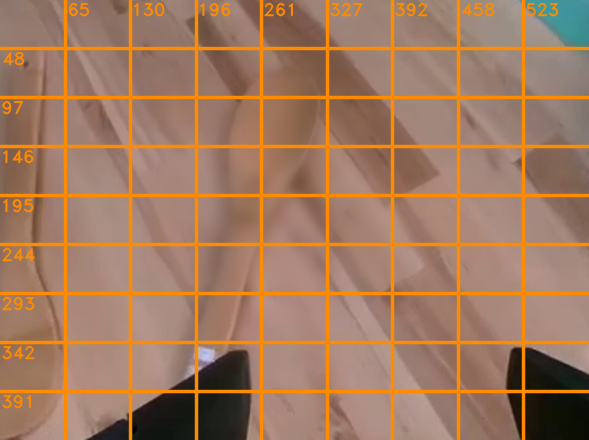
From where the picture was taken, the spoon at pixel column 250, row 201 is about 34.0 cm away.
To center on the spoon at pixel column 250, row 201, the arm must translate left.
